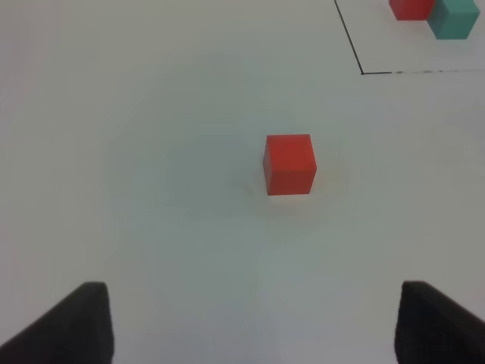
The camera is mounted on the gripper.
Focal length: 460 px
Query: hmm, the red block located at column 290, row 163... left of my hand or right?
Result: right
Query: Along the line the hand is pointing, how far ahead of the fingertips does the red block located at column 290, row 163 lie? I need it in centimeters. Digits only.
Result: 26.2
